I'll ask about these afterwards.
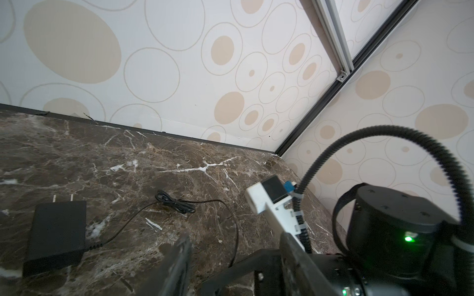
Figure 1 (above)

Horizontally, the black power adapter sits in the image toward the left.
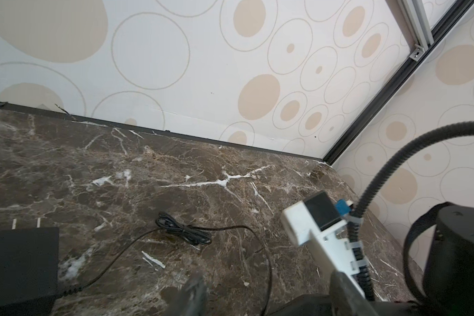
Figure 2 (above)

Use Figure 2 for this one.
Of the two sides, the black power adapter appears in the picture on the left.
